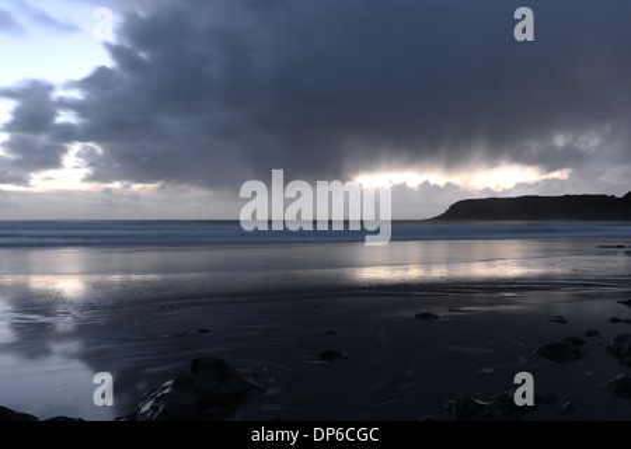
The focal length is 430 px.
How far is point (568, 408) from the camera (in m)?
4.81
